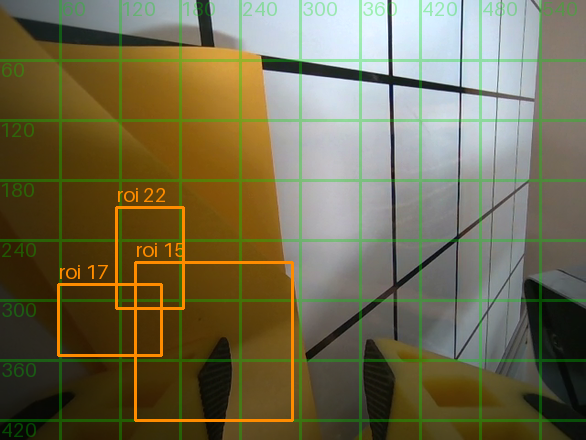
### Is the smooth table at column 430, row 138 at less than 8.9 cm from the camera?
no

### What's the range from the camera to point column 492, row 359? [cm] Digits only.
38.9

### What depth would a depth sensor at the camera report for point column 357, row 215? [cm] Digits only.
15.1

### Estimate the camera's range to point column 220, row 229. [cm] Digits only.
9.1

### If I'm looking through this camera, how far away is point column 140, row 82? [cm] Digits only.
7.4

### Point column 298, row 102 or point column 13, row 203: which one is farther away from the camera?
point column 298, row 102

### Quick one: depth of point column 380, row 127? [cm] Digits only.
15.9

